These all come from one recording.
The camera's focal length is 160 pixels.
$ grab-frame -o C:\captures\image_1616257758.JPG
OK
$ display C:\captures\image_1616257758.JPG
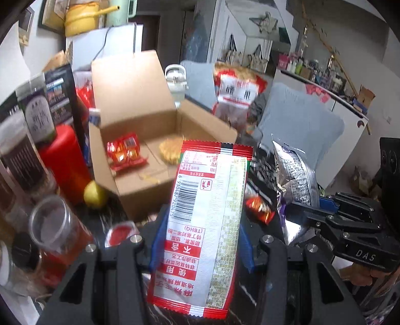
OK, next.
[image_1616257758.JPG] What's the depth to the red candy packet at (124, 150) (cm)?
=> 35.5
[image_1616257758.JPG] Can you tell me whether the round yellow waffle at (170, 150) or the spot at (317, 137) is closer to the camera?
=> round yellow waffle at (170, 150)
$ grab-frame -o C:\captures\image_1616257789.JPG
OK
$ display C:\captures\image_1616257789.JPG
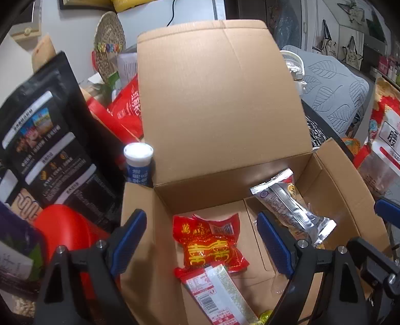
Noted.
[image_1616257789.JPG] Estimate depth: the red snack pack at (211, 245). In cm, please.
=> 17.6
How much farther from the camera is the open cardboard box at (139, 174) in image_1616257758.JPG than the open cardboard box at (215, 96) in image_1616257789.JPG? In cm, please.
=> 16.4
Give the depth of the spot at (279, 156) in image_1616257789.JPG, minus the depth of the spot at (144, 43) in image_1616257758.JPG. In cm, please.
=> -252.1
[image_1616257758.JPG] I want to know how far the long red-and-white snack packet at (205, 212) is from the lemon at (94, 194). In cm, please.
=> 24.3
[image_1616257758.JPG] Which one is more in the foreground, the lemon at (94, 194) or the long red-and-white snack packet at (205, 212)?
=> long red-and-white snack packet
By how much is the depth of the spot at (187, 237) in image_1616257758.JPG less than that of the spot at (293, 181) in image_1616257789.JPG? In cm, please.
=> 9.3
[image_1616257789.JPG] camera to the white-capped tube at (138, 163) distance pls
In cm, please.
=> 15.8
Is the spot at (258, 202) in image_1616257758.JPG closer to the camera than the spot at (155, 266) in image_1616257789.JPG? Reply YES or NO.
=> NO.
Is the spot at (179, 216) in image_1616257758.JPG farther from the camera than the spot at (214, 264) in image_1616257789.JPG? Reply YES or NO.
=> NO.
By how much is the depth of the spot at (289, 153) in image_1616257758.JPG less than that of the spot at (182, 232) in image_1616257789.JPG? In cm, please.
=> 3.1
